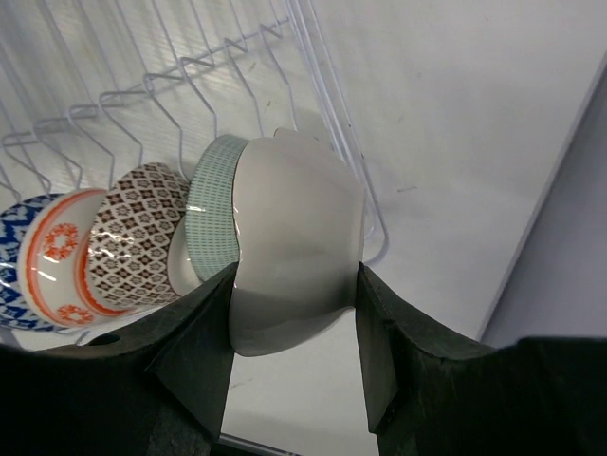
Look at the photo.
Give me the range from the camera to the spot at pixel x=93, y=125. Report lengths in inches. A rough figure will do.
14 inches
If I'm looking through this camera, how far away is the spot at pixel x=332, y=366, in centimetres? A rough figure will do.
41 centimetres
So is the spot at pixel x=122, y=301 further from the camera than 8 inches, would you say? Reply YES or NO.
YES
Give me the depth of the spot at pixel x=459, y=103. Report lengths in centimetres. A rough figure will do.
33 centimetres
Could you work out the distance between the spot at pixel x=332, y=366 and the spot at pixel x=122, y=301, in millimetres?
234 millimetres
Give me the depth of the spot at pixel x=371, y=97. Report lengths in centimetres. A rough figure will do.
33 centimetres
